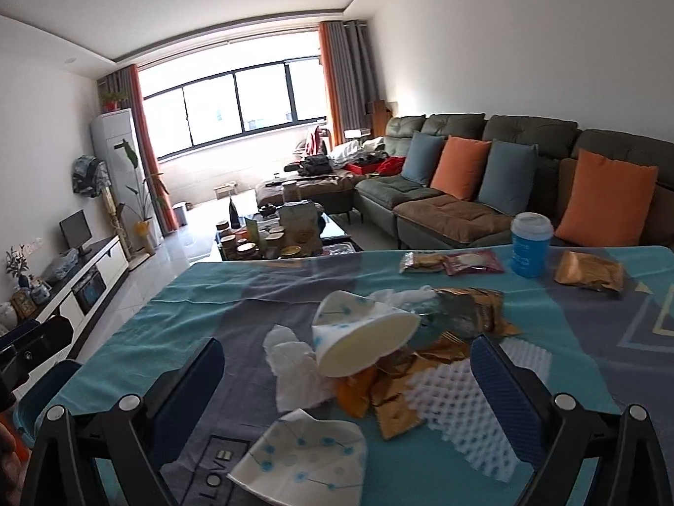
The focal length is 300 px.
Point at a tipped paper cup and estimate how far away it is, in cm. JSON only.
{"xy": [363, 338], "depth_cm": 23.8}
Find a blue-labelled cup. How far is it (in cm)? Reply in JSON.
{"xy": [531, 244], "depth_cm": 34.9}
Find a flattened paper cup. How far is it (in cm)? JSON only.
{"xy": [308, 456], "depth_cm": 17.1}
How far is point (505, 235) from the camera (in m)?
1.232
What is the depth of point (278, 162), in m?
4.952
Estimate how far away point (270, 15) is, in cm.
272.7
